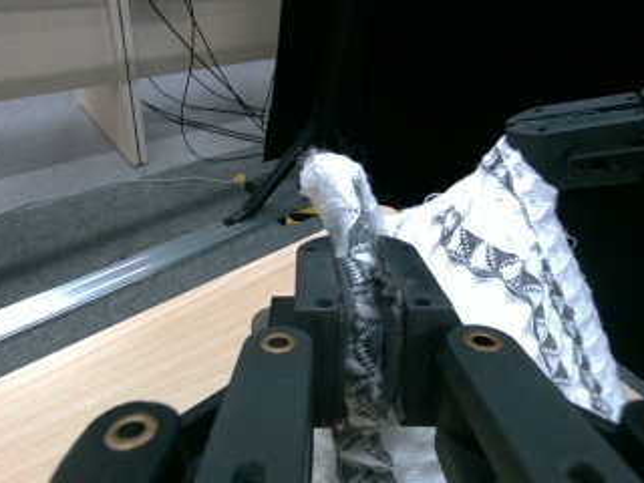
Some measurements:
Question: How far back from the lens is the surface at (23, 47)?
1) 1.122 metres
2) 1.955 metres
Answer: 1

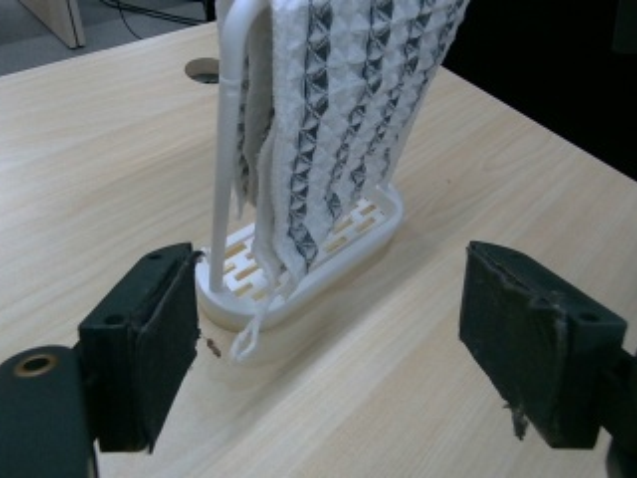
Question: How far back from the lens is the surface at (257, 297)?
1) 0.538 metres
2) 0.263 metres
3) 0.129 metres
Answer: 2

